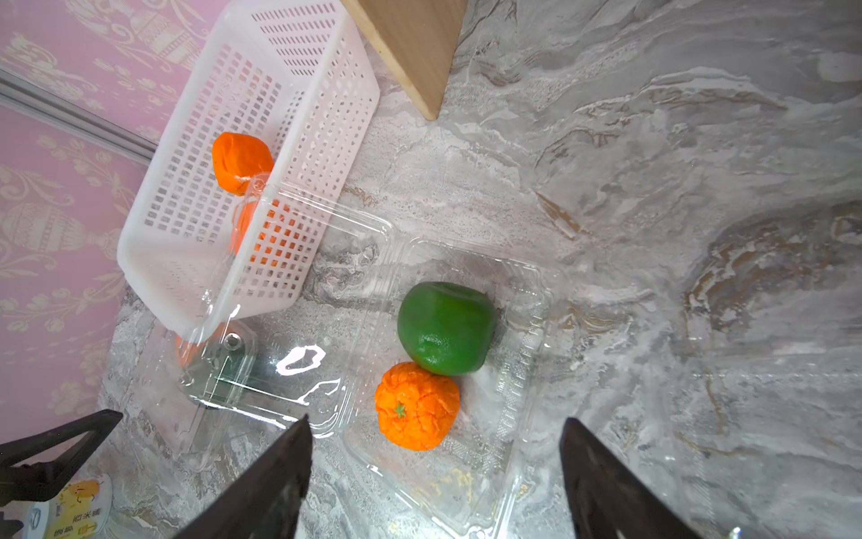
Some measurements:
Which way the white perforated plastic basket located at [283, 83] moves to reach the orange located at [417, 397], left or right in the image: right.
Along the image's vertical axis, the orange located at [417, 397] is displaced from the white perforated plastic basket located at [283, 83] in this direction: down.
depth from camera, the white perforated plastic basket located at [283, 83] vs the orange located at [417, 397]: farther
